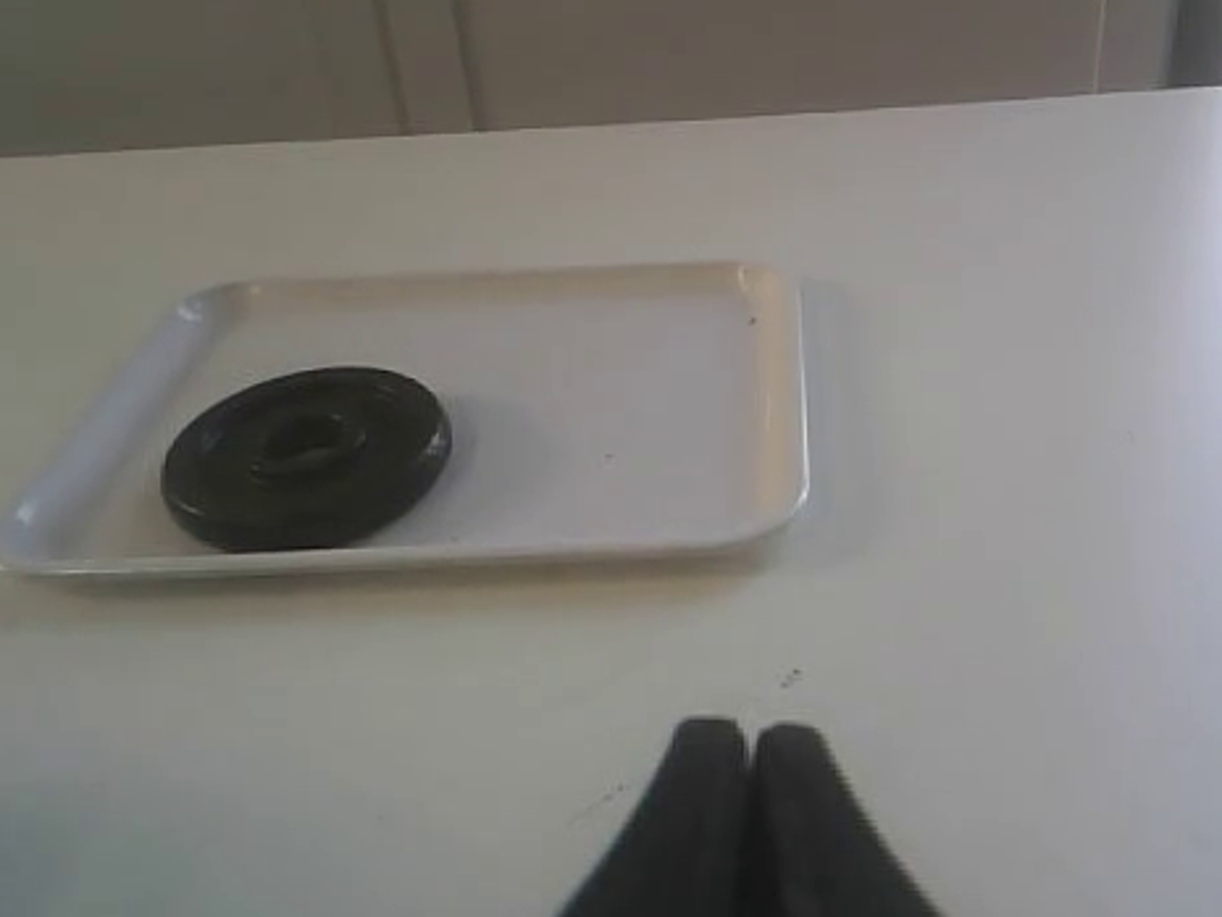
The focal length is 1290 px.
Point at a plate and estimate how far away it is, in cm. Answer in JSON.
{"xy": [308, 455], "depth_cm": 42.4}
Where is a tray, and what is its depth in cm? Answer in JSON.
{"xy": [676, 390], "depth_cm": 47.6}
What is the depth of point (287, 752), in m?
0.34
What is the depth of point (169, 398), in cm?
49.7
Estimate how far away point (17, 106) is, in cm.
81.0
